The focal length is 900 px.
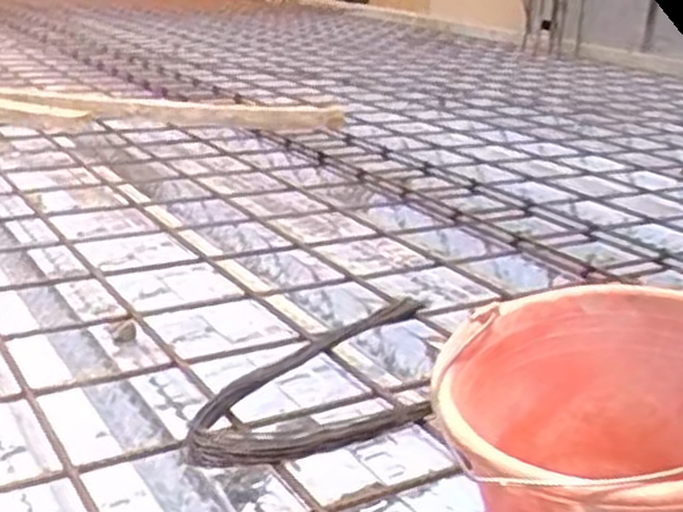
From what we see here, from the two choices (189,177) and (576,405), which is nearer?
(576,405)

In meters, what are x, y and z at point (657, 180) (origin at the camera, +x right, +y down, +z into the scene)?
(0.669, -0.160, 1.898)

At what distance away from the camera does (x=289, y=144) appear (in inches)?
87.22

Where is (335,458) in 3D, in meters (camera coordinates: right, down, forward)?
(-0.006, 0.184, 0.809)

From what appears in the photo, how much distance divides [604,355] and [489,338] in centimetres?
10.3

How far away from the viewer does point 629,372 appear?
2.187 feet

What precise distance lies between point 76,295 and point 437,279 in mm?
522

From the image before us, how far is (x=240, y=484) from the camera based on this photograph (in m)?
0.780

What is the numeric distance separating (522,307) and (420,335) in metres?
0.475

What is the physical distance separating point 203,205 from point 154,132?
666 mm

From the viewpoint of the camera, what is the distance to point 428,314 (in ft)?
3.576

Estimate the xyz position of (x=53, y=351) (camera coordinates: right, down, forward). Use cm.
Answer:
(-37.7, 12.5, 118.1)

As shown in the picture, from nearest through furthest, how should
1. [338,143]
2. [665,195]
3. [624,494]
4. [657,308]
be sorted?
[624,494] → [657,308] → [665,195] → [338,143]

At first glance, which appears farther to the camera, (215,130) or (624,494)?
(215,130)

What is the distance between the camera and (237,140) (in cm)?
226.6

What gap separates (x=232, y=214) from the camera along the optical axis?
5.346 feet

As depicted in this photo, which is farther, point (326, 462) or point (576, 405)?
point (326, 462)

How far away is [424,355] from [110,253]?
521 millimetres

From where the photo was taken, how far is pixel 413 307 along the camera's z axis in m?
1.088

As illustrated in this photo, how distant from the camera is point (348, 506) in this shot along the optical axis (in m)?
0.720

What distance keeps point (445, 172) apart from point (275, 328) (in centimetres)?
80.2

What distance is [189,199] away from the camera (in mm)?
1847

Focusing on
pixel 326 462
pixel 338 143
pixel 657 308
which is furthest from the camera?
pixel 338 143
